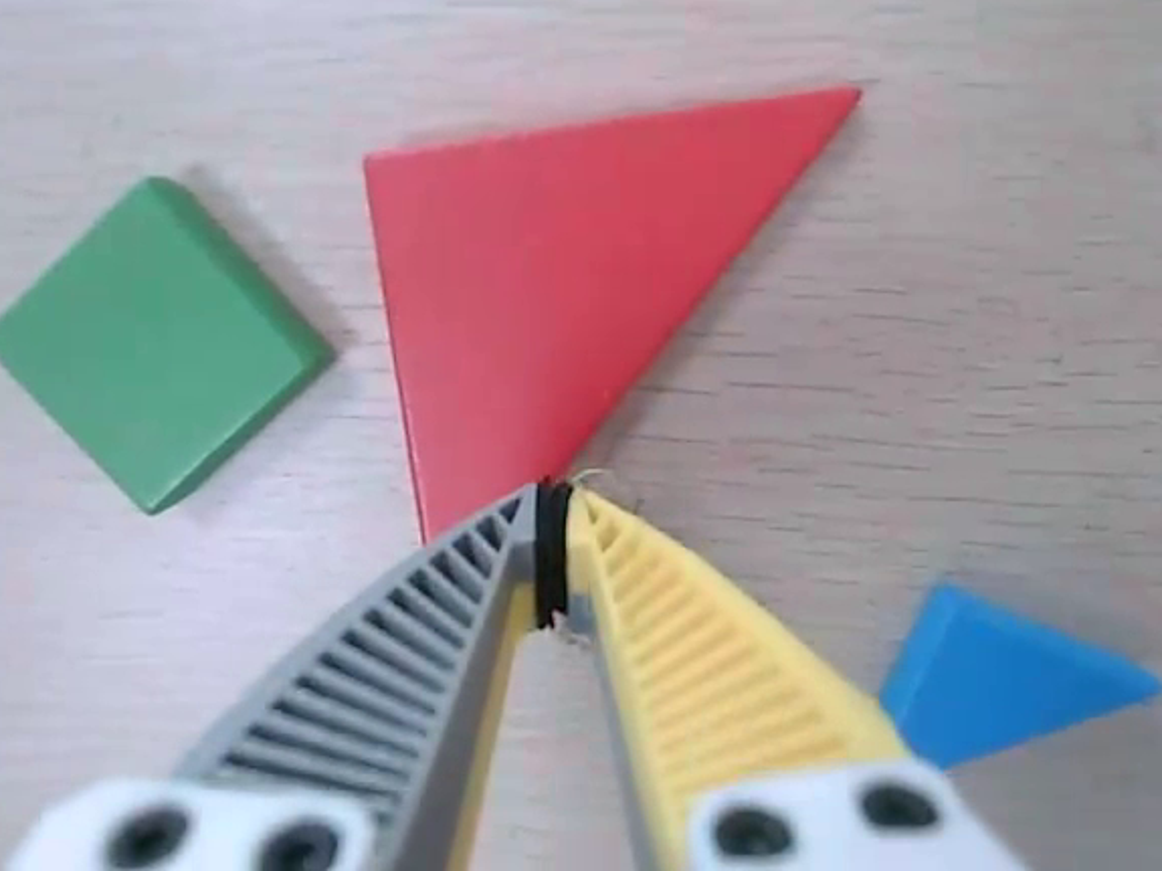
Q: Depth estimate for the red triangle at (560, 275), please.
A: about 13.2 cm
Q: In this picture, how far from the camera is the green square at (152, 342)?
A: about 13.3 cm
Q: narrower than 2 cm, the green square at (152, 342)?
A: no
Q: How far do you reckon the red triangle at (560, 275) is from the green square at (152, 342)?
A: about 6.0 cm
